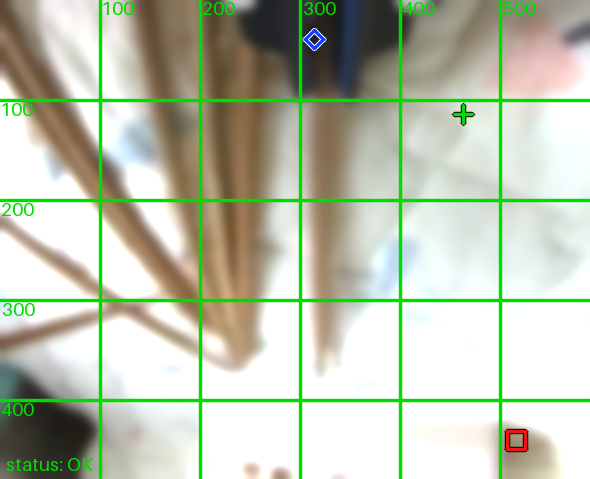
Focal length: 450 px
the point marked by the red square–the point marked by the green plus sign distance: 28.4 cm.
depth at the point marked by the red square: 29.3 cm.
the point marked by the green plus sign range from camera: 12.2 cm.
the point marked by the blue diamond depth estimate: 10.4 cm.
